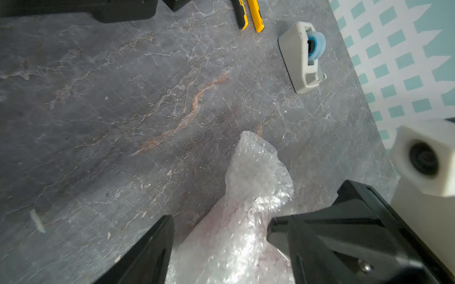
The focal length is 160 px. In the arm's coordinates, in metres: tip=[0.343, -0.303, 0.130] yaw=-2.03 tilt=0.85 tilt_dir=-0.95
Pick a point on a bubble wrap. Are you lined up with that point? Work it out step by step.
Bubble wrap: at (226, 252)
Spot straight below the gripper: (185, 205)
Error right in the picture ≈ 0.014 m
Error up in the picture ≈ -0.023 m
Picture right, in the arm's axes = (cos(yaw), sin(yaw)) = (cos(-2.03), sin(-2.03)) = (-0.443, -0.896)
Picture up, in the arm's axes = (-sin(yaw), cos(yaw)) = (0.896, -0.443)
Move = error right · picture right + error up · picture up = 0.014 · (-0.443, -0.896) + (-0.023) · (0.896, -0.443) = (-0.027, -0.002) m
New position = tip + move = (0.343, -0.303) + (-0.027, -0.002) = (0.316, -0.305) m
Length of the move = √((-0.027)² + (-0.002)²) = 0.027 m
Lined up (within 0.02 m)? 0.027 ≥ 0.02, so no
